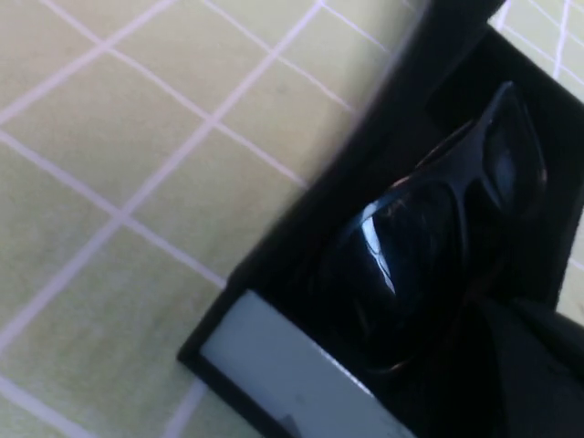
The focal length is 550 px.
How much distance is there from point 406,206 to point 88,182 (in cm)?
8.1

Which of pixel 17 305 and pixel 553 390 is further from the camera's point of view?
pixel 17 305

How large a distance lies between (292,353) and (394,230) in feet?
0.161

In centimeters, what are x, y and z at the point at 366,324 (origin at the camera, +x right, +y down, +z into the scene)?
(1.8, 2.3, 12.7)

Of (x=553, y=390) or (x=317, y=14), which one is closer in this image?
(x=553, y=390)

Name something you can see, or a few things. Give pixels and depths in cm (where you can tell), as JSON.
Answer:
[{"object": "case", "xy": [273, 365], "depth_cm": 10.3}, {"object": "black glasses", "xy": [411, 255]}]

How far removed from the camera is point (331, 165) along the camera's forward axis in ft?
0.587

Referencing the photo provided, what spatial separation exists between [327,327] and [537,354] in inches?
1.90

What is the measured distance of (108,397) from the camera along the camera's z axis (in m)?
0.114

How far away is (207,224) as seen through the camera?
0.147 meters

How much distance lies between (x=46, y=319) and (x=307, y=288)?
5.7cm

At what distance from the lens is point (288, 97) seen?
0.624 feet

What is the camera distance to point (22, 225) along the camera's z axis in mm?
126

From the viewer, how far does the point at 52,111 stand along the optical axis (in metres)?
0.146

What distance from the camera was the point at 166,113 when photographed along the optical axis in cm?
16.2

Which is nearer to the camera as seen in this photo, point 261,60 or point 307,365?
point 307,365

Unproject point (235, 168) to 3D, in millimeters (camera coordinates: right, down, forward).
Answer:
(-16, -17, 162)

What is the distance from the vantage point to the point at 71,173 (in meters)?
0.138
